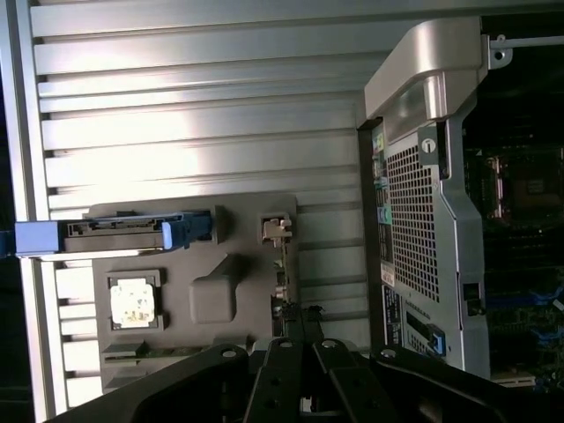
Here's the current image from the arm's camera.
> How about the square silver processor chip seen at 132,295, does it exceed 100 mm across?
No.
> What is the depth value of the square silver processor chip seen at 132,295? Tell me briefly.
The camera is separated from the square silver processor chip seen at 132,295 by 350 mm.
